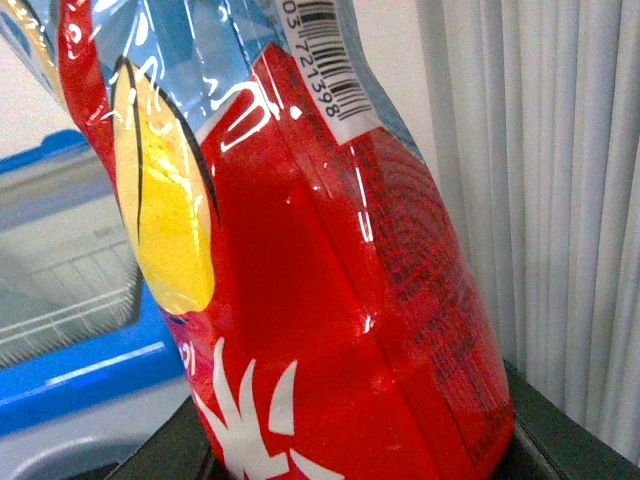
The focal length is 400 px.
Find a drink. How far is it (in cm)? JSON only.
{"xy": [320, 281], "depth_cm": 6.0}
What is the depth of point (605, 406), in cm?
49.1
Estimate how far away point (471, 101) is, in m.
0.571
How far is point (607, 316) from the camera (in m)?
0.428
